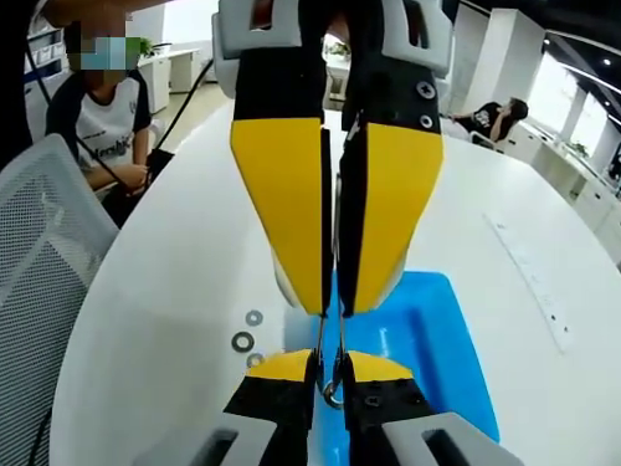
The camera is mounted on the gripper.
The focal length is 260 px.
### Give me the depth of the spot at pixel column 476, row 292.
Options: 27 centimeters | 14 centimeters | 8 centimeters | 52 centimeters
27 centimeters

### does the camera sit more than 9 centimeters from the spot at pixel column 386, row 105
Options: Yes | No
No

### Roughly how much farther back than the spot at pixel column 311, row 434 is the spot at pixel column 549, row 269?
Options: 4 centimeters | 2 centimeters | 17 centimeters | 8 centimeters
17 centimeters

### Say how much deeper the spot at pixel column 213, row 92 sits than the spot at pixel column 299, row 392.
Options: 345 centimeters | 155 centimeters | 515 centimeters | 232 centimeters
345 centimeters

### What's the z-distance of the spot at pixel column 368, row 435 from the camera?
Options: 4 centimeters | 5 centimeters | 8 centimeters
5 centimeters

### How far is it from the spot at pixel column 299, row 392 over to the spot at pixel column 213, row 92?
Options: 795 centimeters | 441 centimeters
441 centimeters

